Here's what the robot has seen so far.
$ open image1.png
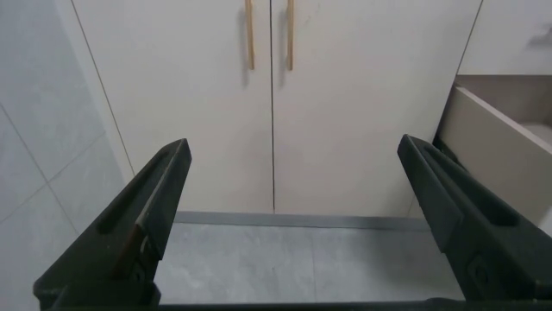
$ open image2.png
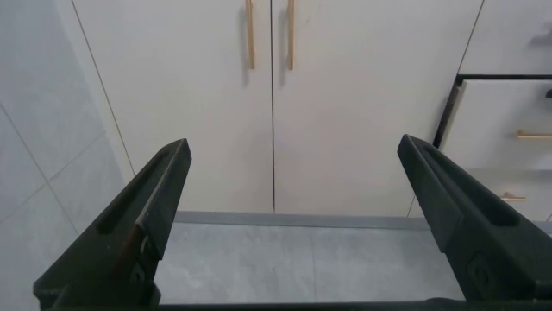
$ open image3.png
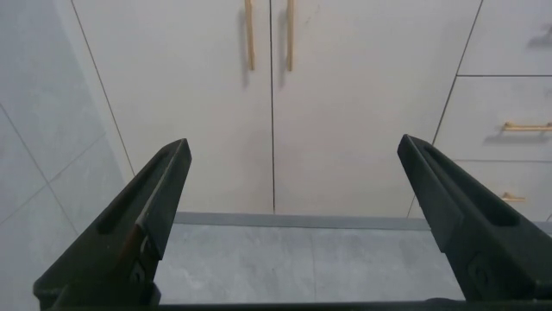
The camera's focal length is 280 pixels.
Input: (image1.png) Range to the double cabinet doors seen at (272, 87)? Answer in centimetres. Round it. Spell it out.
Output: sixty-six centimetres
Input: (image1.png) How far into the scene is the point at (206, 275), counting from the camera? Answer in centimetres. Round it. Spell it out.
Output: eighty-six centimetres
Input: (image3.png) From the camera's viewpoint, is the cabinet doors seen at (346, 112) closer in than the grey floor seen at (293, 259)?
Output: yes
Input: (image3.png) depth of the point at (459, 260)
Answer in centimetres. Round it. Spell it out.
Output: nine centimetres
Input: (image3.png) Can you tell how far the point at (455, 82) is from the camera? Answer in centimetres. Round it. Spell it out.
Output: sixty-four centimetres
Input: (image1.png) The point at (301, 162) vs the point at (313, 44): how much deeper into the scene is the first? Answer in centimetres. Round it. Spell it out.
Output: eighteen centimetres
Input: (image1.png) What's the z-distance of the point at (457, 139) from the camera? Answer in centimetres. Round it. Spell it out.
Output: sixty-five centimetres
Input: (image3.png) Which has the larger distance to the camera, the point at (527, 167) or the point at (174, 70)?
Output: the point at (527, 167)
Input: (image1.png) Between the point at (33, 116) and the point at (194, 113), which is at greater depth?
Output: the point at (194, 113)
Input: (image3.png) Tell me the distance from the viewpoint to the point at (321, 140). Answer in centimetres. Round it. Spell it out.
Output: seventy-four centimetres
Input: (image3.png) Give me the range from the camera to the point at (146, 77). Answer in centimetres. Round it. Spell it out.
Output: sixty-five centimetres
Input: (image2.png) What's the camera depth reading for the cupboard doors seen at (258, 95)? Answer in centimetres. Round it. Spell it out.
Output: sixty-seven centimetres
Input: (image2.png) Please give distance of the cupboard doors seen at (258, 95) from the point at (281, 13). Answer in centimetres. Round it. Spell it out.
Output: nineteen centimetres
